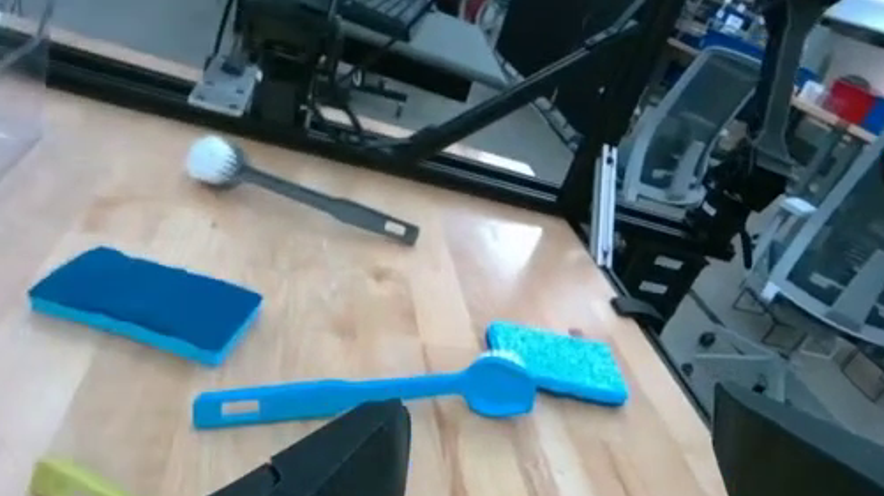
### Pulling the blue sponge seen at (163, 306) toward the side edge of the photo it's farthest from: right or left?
right

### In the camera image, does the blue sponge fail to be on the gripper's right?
yes

